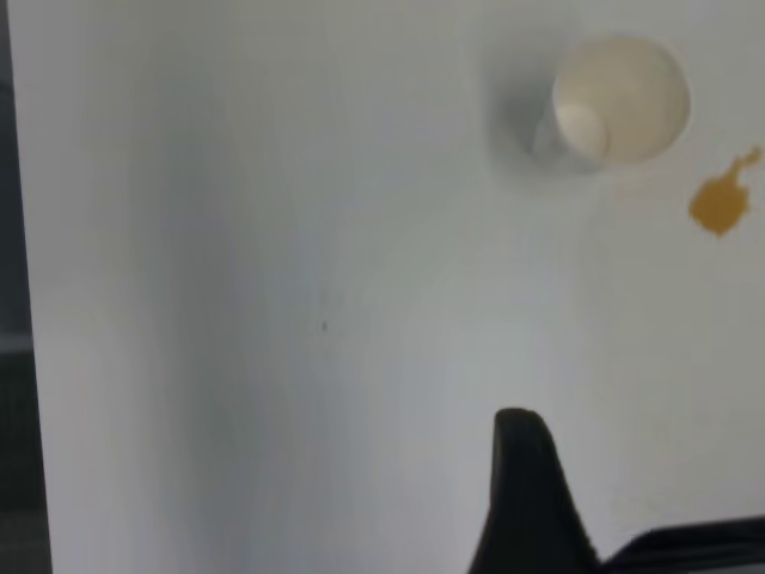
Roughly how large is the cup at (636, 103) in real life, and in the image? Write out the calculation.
Physical size ≈ 9.5 cm
Edges: (548, 103), (690, 103)
Size in pixels = 690 − 548 = 142 px
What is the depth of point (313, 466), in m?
0.56
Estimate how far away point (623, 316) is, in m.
0.57
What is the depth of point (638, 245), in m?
0.58
